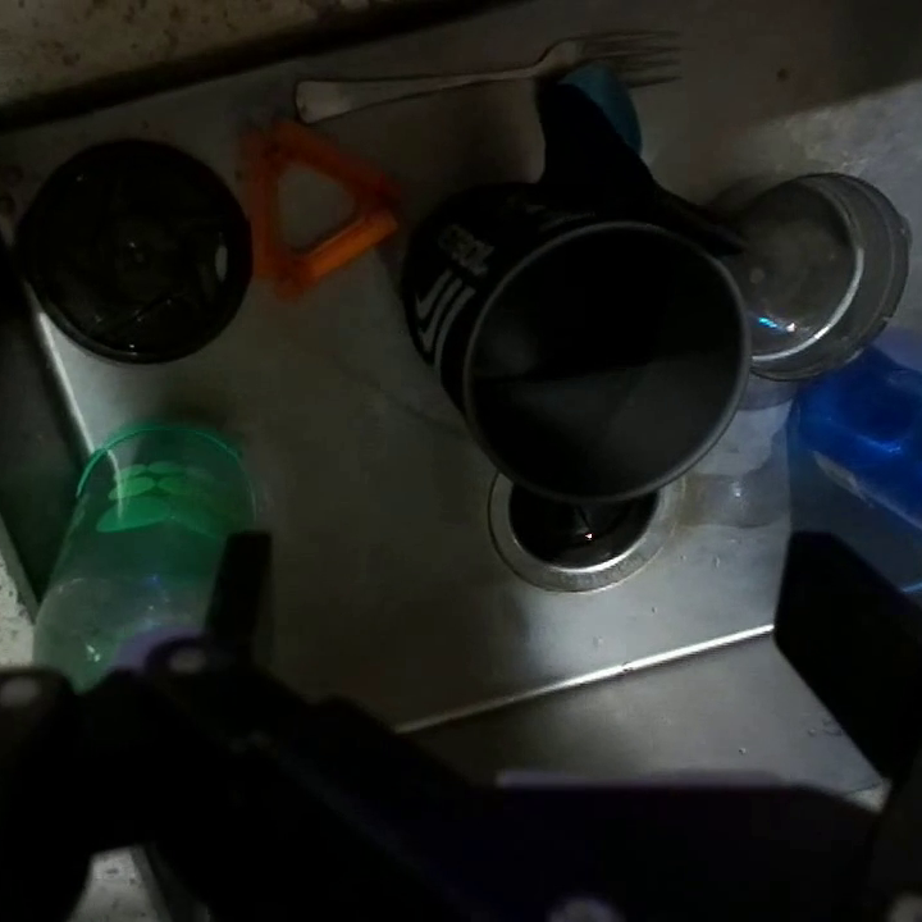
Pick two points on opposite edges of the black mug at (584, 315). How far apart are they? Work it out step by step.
Actual size ≈ 10.3 cm
Edges: (472, 432), (688, 209)
Apparent size = √((688 − 472)² + (432 − 209)²) = 310 px
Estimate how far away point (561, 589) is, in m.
0.572
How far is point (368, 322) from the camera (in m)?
0.497
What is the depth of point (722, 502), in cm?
56.4
